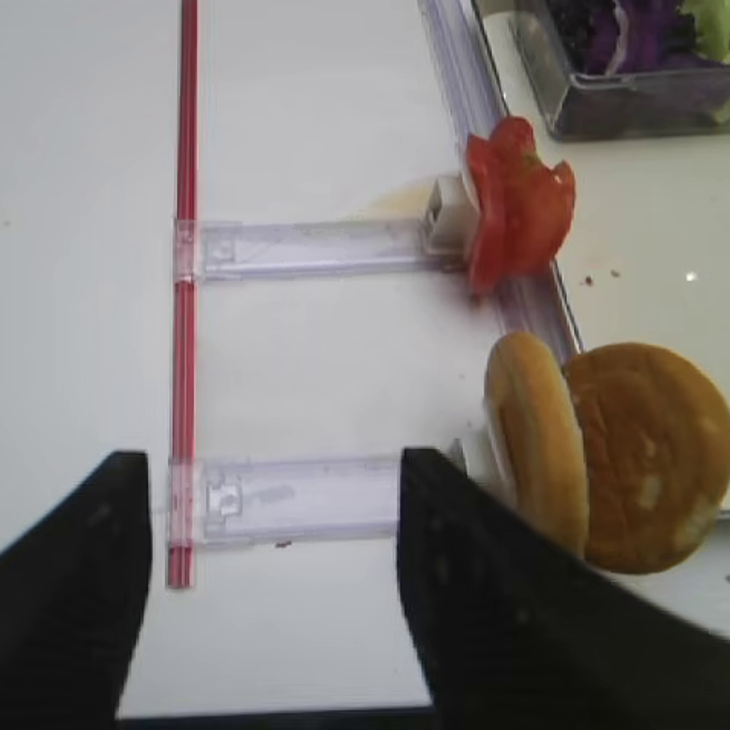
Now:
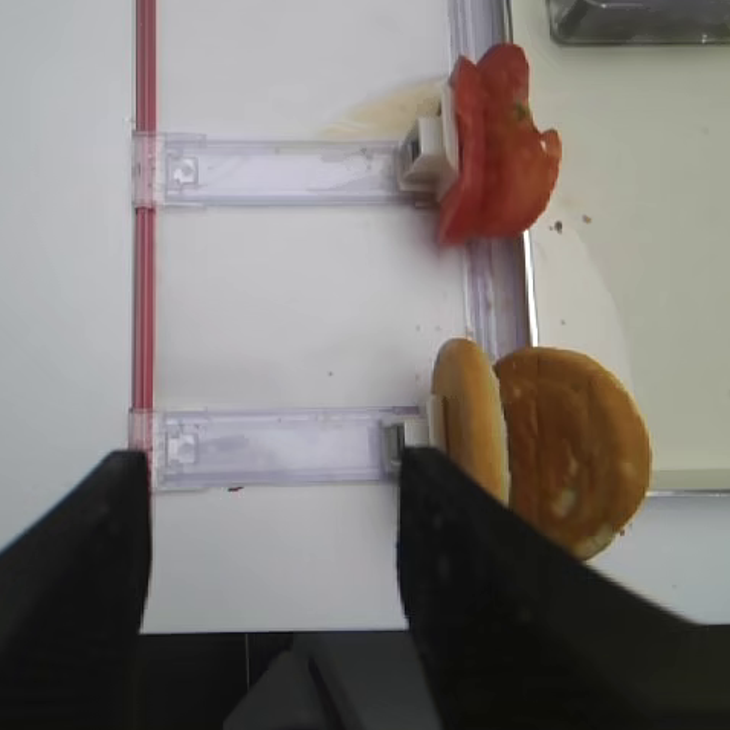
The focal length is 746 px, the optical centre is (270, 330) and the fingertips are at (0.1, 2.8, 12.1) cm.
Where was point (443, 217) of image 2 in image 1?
[471, 265]
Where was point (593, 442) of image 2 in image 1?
[665, 412]
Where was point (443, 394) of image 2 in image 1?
[498, 403]
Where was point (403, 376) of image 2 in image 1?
[454, 424]
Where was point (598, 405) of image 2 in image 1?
[661, 373]
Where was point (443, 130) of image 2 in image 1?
[462, 183]
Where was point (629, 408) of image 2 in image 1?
[693, 369]
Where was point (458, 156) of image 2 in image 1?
[478, 198]
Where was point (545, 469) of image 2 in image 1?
[621, 462]
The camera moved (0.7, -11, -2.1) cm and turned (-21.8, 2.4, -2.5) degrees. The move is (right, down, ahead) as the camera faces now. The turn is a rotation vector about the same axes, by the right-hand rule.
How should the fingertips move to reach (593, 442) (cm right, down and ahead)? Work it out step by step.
In image 1: (665, 412)
Lens distortion: small
Without the rotation = (665, 412) rotated by (21.8, -2.4, 2.5) degrees = (638, 141)
Shift in y = 141 − 442 = -301 px
Pixels from centre = 141 − 330 = -189 px
Depth = (focal length × move down − pixels from centre × move ahead) ÷ shift = (746 × (-11) − (-189) × (-2.1)) ÷ (-301) = (-8206 − 396.9) ÷ (-301) = -8602.9 ÷ (-301) = 28.6 cm
Right of the camera = (x − centre x) × depth ÷ focal length = (593 − 270) × 28.6 ÷ 746 = 12.4 cm
Down from the camera = (y − centre y) × depth ÷ focal length = (442 − 330) × 28.6 ÷ 746 = 4.3 cm
Offset = (right, down, depth) − fingertips = (12.4, 4.3, 28.6) − (0.1, 2.8, 12.1) = (12.3, 1.5, 16.5) cm
Between the fingers? no
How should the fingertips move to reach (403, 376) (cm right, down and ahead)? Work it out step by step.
In image 1: (454, 424)
Lens distortion: small
Without the rotation = (454, 424) rotated by (21.8, -2.4, 2.5) degrees = (427, 143)
Shift in y = 143 − 376 = -233 px
Pixels from centre = 143 − 330 = -187 px
Depth = (focal length × move down − pixels from centre × move ahead) ÷ shift = (746 × (-11) − (-187) × (-2.1)) ÷ (-233) = (-8206 − 392.7) ÷ (-233) = -8598.7 ÷ (-233) = 36.9 cm
Right of the camera = (x − centre x) × depth ÷ focal length = (403 − 270) × 36.9 ÷ 746 = 6.6 cm
Down from the camera = (y − centre y) × depth ÷ focal length = (376 − 330) × 36.9 ÷ 746 = 2.3 cm
Offset = (right, down, depth) − fingertips = (6.6, 2.3, 36.9) − (0.1, 2.8, 12.1) = (6.5, -0.5, 24.8) cm
Between the fingers? no
